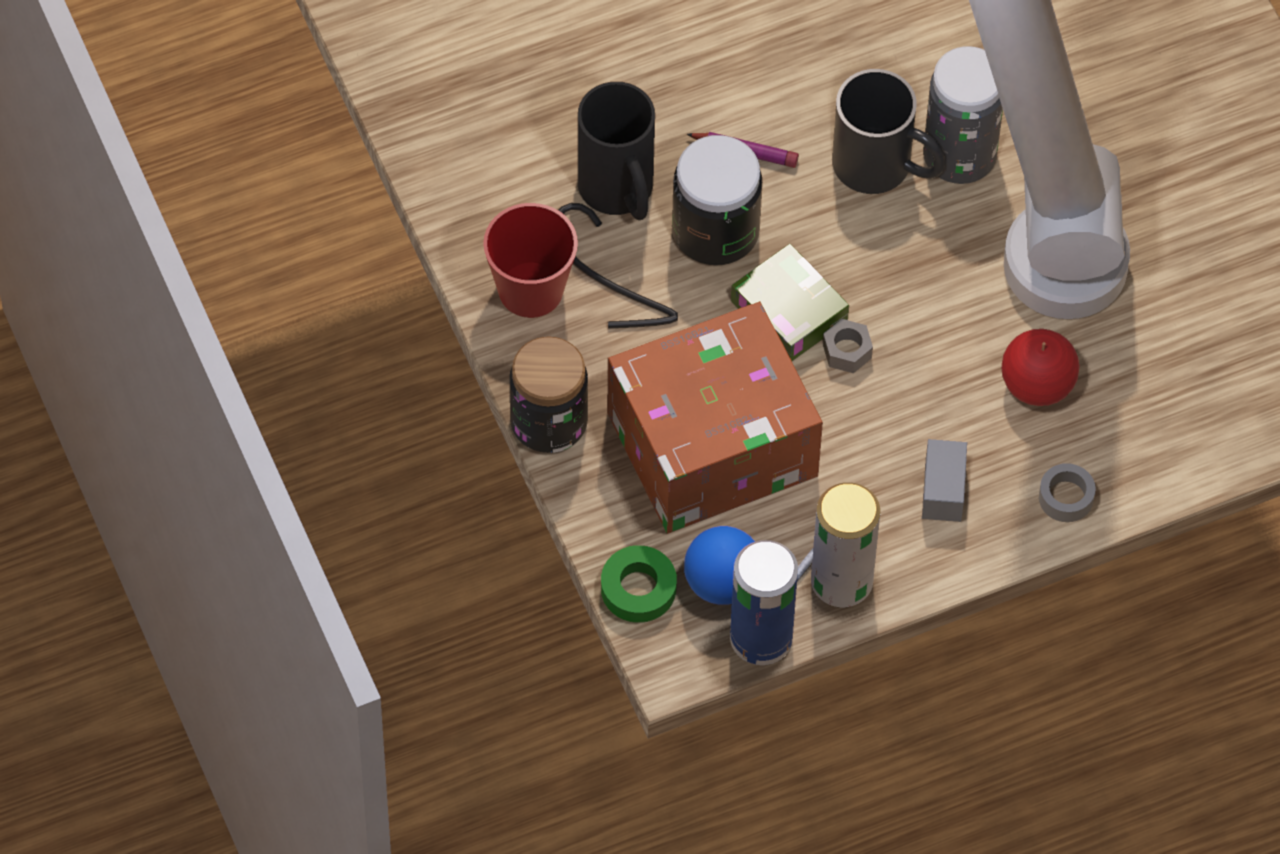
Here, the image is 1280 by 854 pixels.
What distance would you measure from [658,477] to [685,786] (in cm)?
93.4

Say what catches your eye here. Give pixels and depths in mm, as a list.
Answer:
- mug (878, 133): 4939 mm
- cup (530, 257): 4865 mm

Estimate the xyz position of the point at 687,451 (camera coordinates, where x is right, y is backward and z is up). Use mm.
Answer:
(40, -4675, -21)

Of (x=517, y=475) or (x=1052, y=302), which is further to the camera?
(x=517, y=475)

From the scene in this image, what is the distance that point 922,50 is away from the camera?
4987 millimetres

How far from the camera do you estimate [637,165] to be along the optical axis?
4810mm

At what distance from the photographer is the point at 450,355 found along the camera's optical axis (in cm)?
581.1

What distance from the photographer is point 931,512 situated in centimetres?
474.5

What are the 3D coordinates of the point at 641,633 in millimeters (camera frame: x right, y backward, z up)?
(1, -4701, -175)

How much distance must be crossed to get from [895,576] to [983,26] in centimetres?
51.1

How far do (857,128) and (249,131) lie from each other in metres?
1.17

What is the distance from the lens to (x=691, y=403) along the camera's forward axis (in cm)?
469.7

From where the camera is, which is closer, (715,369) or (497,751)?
(715,369)

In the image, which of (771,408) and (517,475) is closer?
(771,408)

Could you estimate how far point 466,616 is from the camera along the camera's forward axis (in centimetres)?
566.3

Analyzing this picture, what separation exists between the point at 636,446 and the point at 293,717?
376 millimetres

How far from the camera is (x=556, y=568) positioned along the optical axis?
18.671 ft

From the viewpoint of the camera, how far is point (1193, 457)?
478.9 centimetres
